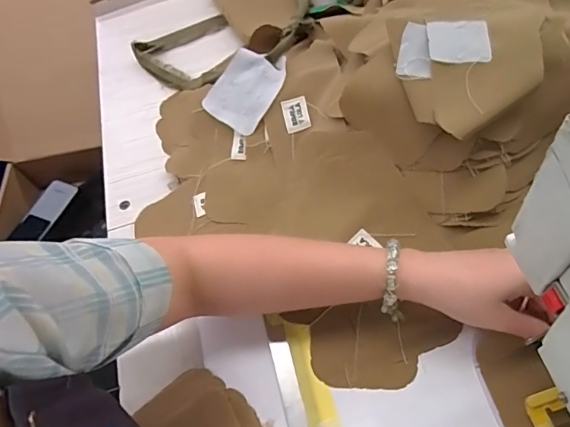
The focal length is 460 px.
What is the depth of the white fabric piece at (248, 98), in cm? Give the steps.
Opposite edges: (284, 60), (236, 133)
True size ≈ 10.0 cm
Apparent size = √((284 - 236)² + (133 - 60)²) = 87 px
Depth = focal length × true size / apparent size = 460 × 10.0 / 87 = 52.9 cm
